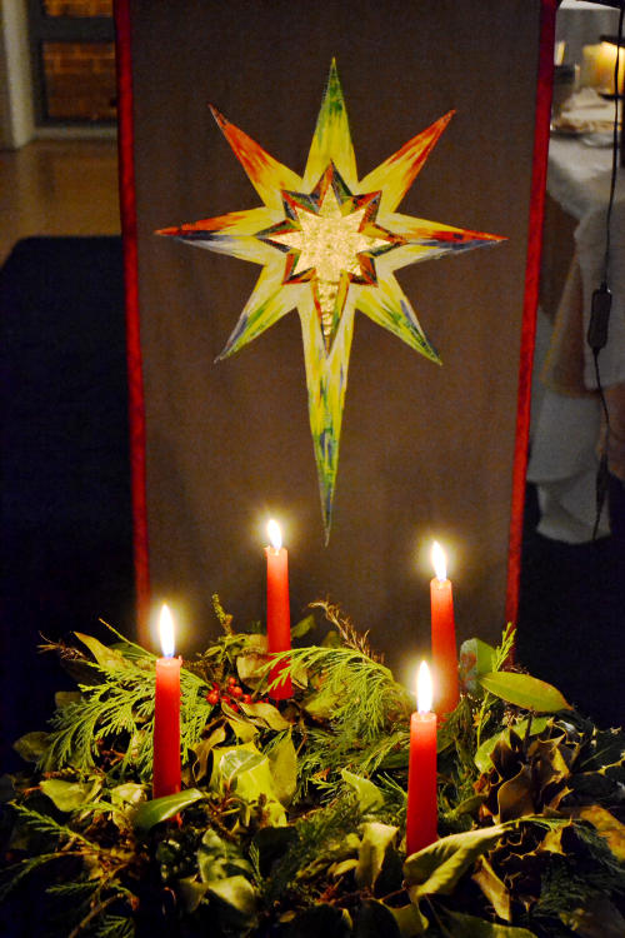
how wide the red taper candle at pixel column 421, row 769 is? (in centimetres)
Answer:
2.0 centimetres
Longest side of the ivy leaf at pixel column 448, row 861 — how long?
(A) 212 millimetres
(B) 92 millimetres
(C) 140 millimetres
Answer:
B
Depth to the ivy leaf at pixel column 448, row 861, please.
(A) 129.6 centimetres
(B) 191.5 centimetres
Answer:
A
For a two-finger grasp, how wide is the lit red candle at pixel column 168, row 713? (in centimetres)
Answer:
1.9 centimetres
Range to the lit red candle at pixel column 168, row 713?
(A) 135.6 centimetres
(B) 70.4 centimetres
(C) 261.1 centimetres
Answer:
A
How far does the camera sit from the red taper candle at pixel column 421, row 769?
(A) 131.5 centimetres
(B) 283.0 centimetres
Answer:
A
